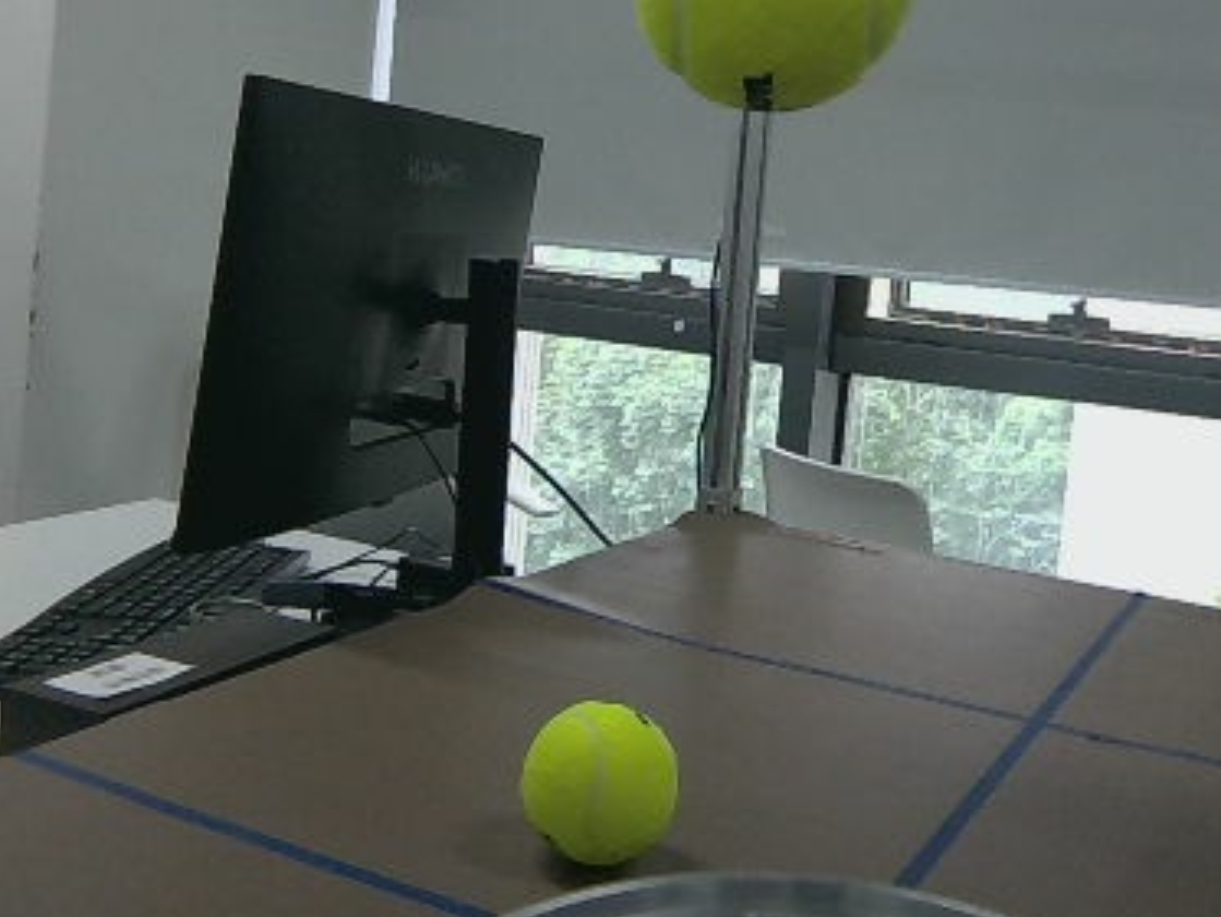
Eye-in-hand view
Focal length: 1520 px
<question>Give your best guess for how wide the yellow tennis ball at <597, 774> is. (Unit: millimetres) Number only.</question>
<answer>66</answer>
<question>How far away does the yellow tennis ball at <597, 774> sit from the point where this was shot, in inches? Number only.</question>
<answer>25</answer>
